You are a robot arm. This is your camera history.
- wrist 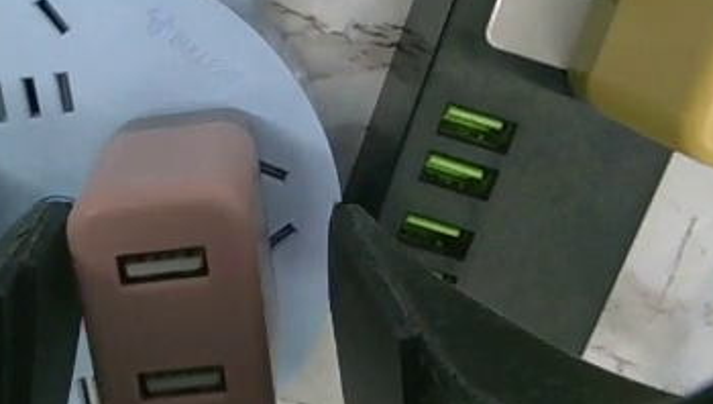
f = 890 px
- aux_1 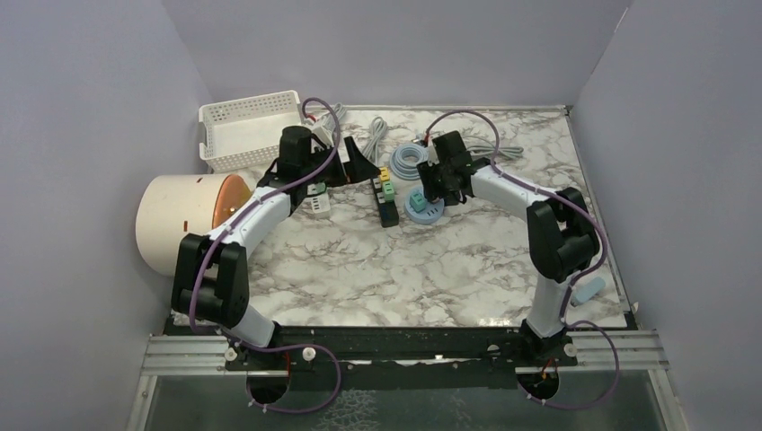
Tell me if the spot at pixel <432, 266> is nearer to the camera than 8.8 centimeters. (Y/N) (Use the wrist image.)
N

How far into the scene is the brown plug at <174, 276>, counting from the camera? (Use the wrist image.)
about 12.1 centimeters

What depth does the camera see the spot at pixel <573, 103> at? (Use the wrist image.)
about 16.6 centimeters

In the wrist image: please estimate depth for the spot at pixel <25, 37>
about 15.0 centimeters

